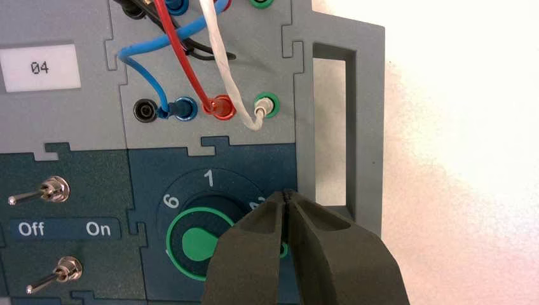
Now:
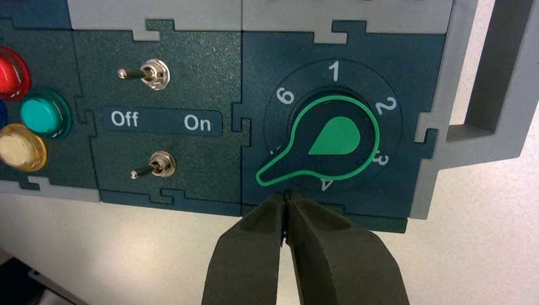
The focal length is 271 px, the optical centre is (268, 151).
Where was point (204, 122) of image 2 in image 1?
[104, 227]
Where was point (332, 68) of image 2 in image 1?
[206, 175]
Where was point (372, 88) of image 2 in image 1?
[243, 190]
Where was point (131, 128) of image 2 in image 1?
[38, 237]
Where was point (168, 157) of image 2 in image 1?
[73, 262]
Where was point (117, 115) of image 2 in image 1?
[24, 226]
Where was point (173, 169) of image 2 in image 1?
[79, 272]
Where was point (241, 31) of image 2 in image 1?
[127, 149]
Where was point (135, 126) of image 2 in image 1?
[42, 235]
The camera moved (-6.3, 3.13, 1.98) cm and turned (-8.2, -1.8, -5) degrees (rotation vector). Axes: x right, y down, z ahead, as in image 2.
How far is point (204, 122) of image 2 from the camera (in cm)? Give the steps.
Same point in image 1: (104, 227)
Lens distortion: small
Corrected for the turn = (104, 227) rotated by (8.2, 1.8, 5) degrees = (115, 172)
Shift in x = 115 - 204 = -89 px
Pixels from centre = 115 - 268 = -153 px
Depth = (focal length · move right - pixels from centre · move ahead) / shift = (271 · (-6.3) - (-153) · 1.98) / (-89) = (-1707.3 - (-302.94)) / (-89) = -1404.36 / (-89) = 15.8 cm
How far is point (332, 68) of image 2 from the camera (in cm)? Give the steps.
Same point in image 1: (206, 175)
Lens distortion: small
Corrected for the turn = (206, 175) rotated by (8.2, 1.8, 5) degrees = (215, 131)
Shift in x = 215 - 332 = -117 px
Pixels from centre = 215 - 268 = -53 px
Depth = (focal length · move right - pixels from centre · move ahead) / shift = (271 · (-6.3) - (-53) · 1.98) / (-117) = (-1707.3 - (-104.94)) / (-117) = -1602.36 / (-117) = 13.7 cm
